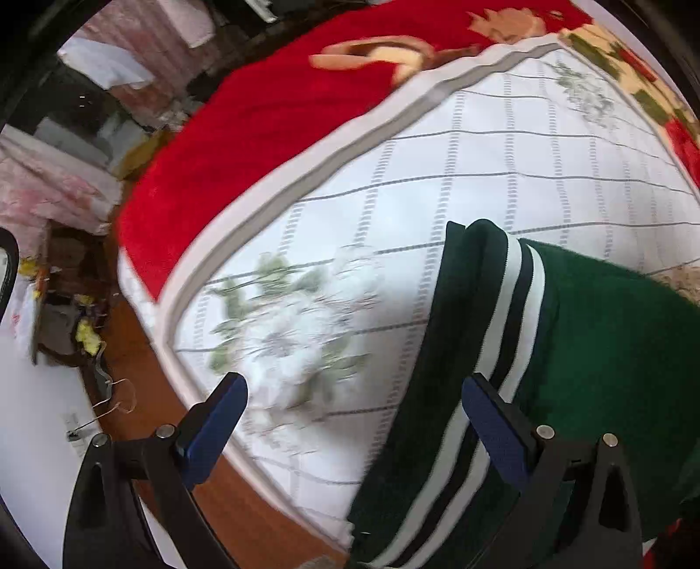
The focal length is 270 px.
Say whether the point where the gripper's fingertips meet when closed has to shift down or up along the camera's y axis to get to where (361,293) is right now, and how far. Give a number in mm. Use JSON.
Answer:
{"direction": "up", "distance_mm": 37}

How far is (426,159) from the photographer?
0.185 meters

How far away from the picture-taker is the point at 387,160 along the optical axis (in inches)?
7.51

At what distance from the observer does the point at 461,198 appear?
0.572 feet

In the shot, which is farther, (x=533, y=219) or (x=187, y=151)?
(x=187, y=151)

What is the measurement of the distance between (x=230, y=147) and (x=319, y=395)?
247 mm

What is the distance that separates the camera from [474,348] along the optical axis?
0.144 m

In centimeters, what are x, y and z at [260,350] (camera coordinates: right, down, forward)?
(-6.6, 3.9, 18.4)

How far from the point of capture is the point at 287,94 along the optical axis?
0.727ft

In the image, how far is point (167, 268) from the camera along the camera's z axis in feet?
0.705

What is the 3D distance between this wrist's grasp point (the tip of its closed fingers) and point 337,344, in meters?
0.047

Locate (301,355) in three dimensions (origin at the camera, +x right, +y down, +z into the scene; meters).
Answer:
(-0.035, 0.040, 0.179)

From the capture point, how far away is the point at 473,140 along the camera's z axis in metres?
0.180

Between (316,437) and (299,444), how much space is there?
1.5 centimetres

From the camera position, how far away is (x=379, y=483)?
5.93 inches

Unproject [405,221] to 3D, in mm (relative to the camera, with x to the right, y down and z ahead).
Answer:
(37, -52, 181)

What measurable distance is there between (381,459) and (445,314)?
0.105m

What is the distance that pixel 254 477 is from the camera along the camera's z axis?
17.4 centimetres

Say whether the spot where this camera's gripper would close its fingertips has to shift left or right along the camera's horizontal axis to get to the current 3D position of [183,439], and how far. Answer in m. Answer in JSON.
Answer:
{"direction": "left", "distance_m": 0.050}

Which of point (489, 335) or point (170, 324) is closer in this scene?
point (489, 335)

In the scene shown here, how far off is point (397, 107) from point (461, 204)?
0.114 metres

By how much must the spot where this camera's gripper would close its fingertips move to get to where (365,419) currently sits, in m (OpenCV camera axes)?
(0.008, 0.047, 0.034)

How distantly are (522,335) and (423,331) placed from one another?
64 millimetres

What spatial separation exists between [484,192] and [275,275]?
0.168 meters

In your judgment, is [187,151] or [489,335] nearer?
[489,335]
